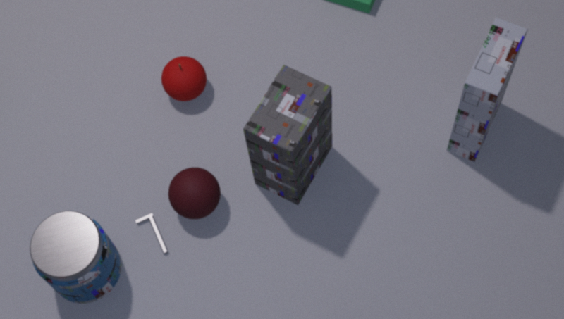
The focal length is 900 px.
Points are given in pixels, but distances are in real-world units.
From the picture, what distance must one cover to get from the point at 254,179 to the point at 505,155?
0.320 meters

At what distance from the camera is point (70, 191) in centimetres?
116.2

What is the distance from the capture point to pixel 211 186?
109.6 cm

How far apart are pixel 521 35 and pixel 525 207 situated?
0.751 feet

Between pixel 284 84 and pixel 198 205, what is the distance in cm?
18.7

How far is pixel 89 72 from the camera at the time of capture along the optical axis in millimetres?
1232

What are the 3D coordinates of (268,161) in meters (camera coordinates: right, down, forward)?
(-0.016, 0.002, 1.053)

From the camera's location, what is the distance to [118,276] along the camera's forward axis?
1.099 metres

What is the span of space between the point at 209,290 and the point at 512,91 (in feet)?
1.550

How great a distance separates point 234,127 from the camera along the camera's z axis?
1.186 m

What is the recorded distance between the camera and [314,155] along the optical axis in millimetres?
1094

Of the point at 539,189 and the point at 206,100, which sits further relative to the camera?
the point at 206,100

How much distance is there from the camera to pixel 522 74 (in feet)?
3.919

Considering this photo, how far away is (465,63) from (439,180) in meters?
0.175

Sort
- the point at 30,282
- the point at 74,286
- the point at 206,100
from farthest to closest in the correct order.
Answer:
1. the point at 206,100
2. the point at 30,282
3. the point at 74,286

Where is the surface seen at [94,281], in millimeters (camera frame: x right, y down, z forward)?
(-217, 141, 1042)

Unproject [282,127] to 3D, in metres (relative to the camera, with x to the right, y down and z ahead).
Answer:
(0.000, -0.036, 1.000)

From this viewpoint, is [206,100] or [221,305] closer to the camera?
[221,305]

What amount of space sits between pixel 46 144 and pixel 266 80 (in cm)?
30.2

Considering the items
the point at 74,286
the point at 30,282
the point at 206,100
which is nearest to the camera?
the point at 74,286

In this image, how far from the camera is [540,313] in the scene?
41.92 inches

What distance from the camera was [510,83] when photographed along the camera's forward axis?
1.190 meters
